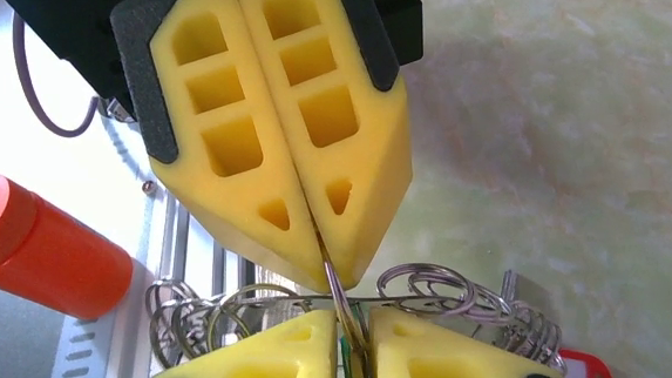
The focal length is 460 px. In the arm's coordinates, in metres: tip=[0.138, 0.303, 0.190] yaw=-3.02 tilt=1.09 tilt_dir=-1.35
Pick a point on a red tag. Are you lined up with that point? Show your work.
Red tag: pixel (584, 377)
Spot straight below the gripper: (353, 330)
Gap right in the image ≈ 0.082 m
Gap up in the image ≈ 0.017 m (measured in the arm's xy plane; from this camera angle, the point appears below the landing spot)
Image right, in the arm's axes = (cos(yaw), sin(yaw)) = (cos(-3.02), sin(-3.02)) = (-0.993, -0.121)
Image up, in the arm's axes = (-sin(yaw), cos(yaw)) = (0.121, -0.993)
Move = gap right × image right + gap up × image up = 0.082 × (-0.993, -0.121) + 0.017 × (0.121, -0.993) = (-0.079, -0.027) m
Target = tip + move = (0.138, 0.303) + (-0.079, -0.027) = (0.059, 0.276) m
Distance to move = √((-0.079)² + (-0.027)²) = 0.083 m
Lined up (within 0.02 m)? 0.083 ≥ 0.02, so no
